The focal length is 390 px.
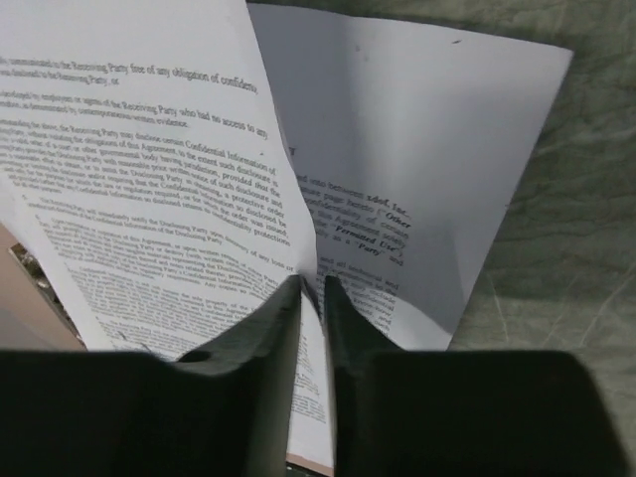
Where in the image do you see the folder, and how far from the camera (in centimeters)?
(28, 313), 34.6 centimeters

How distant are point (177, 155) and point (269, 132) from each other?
40mm

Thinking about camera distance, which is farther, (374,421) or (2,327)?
(2,327)

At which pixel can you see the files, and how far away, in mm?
[149, 169], 150 mm

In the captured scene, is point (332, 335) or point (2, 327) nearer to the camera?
point (332, 335)

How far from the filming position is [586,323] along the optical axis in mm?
127

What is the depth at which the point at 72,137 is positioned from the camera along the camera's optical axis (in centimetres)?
15.2

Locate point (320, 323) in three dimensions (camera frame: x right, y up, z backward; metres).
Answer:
(-0.002, -0.039, -0.174)

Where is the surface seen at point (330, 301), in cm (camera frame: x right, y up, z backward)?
(0.1, -1.9, -11.2)

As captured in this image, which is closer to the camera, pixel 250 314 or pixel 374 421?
pixel 374 421

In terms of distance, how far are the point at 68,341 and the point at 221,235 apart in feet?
0.935

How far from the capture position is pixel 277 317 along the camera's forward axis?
0.100 m

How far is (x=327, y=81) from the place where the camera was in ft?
0.358

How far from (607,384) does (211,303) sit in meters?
0.169

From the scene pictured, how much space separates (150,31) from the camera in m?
0.115

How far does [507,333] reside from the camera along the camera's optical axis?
0.143 meters

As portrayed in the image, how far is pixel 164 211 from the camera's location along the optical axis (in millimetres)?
163

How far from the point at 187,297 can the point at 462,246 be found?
5.39 inches

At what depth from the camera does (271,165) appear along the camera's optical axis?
5.21 inches
